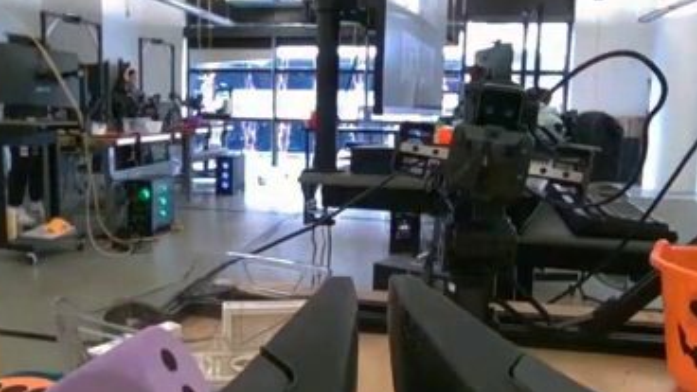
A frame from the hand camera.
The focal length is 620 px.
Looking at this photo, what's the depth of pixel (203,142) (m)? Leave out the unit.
5.918

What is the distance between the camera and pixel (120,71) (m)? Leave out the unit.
5.317

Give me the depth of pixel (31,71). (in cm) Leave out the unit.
442.2

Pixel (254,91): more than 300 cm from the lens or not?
yes

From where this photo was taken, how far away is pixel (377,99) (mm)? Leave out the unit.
1086

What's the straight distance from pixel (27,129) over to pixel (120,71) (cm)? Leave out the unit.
123.0

